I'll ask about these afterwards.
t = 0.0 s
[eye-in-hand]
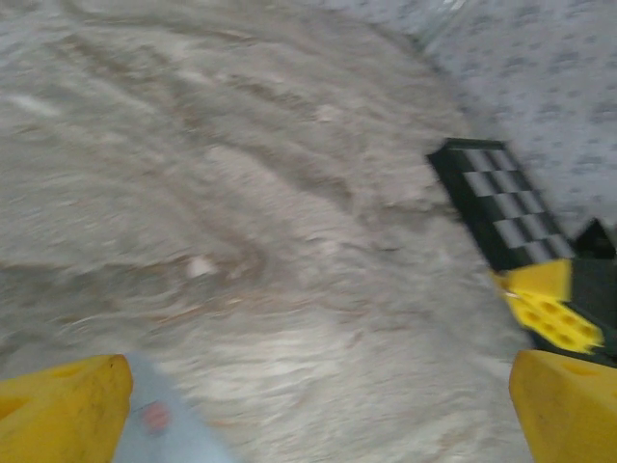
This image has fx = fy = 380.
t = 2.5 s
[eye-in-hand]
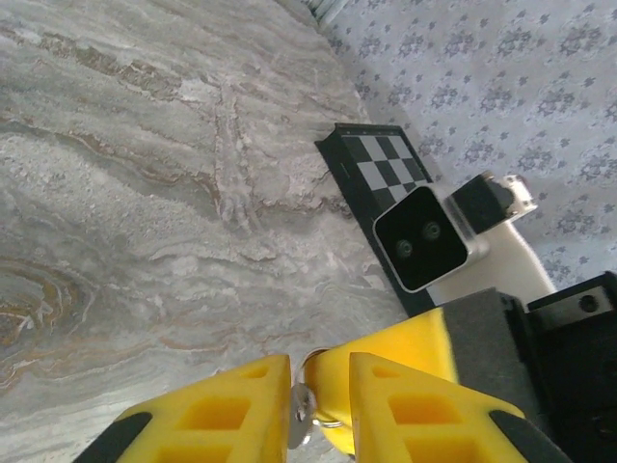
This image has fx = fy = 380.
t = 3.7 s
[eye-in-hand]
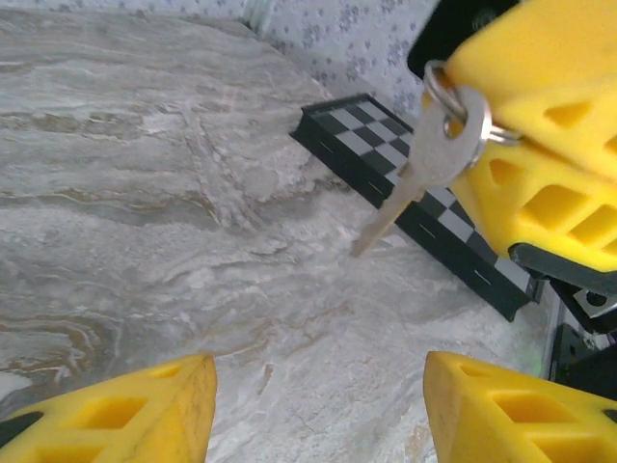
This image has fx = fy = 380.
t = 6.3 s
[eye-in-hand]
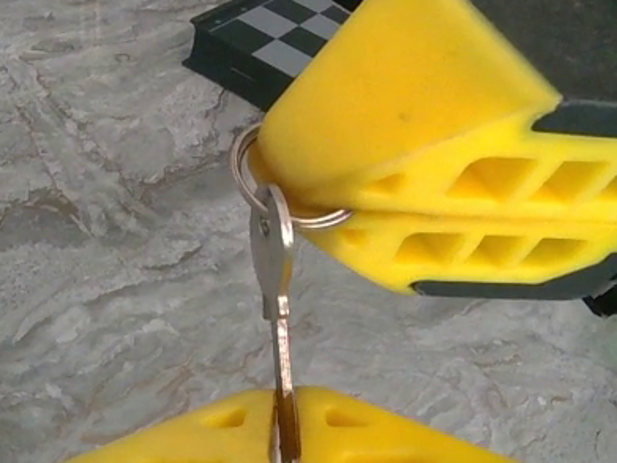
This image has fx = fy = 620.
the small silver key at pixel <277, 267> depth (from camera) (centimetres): 9.0
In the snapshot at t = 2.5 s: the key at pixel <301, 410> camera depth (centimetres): 10.0
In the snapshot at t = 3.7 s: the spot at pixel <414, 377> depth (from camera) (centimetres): 31.8
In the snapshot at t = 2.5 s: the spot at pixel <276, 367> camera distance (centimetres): 8.1
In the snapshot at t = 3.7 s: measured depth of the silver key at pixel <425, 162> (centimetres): 6.5
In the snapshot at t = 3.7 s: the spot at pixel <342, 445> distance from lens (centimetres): 25.4
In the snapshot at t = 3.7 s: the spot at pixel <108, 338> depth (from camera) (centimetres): 23.8
